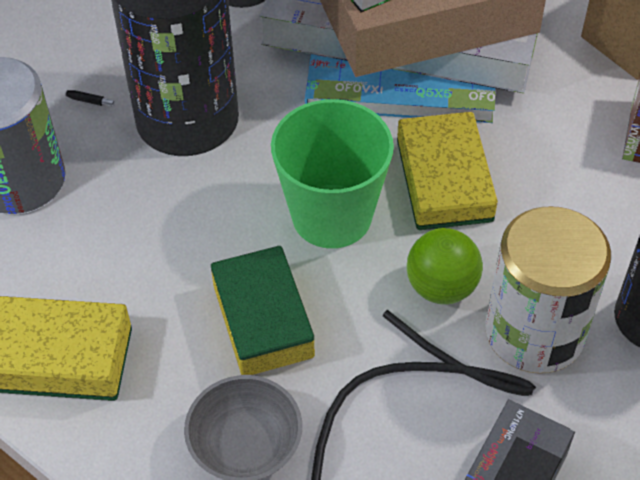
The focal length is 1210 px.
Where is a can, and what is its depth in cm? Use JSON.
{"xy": [546, 288], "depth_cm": 79.1}
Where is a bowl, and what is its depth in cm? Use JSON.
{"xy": [243, 428], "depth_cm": 84.9}
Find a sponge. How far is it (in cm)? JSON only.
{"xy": [446, 171], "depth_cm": 95.6}
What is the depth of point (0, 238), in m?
0.95
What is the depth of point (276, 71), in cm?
105.8
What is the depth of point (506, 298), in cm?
82.6
